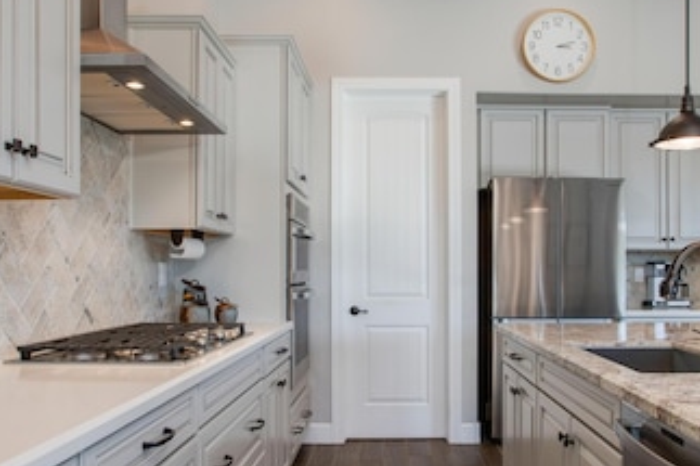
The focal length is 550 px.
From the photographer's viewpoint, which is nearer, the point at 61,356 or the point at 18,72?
the point at 18,72

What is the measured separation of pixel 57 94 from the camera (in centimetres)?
155

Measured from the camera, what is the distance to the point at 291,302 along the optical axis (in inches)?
122

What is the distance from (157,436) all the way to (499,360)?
2658 mm

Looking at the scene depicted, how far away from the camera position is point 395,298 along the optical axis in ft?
12.8

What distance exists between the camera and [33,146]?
1448 mm

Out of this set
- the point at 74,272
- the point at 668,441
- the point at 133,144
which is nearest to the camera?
the point at 668,441

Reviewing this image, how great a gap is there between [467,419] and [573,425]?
209 cm

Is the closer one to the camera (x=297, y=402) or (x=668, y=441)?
(x=668, y=441)

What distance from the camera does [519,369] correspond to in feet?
8.24

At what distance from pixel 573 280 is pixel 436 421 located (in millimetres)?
1383

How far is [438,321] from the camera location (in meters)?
3.89

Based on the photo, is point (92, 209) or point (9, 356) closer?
point (9, 356)

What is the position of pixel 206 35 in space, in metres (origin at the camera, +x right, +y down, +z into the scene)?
(-0.64, -0.90, 2.64)

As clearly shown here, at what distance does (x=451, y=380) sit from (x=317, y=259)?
126cm

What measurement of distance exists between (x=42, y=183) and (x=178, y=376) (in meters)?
0.61

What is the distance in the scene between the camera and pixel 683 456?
105cm

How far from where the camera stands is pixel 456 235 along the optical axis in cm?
380

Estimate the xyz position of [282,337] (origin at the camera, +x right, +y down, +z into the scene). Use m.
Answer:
(-0.33, 0.54, 2.83)

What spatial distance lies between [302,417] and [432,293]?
4.11 ft

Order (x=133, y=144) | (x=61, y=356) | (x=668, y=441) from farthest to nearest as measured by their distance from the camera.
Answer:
1. (x=133, y=144)
2. (x=61, y=356)
3. (x=668, y=441)

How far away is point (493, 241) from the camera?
373 cm

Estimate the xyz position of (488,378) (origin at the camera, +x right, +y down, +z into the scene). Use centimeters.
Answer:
(101, 105, 381)
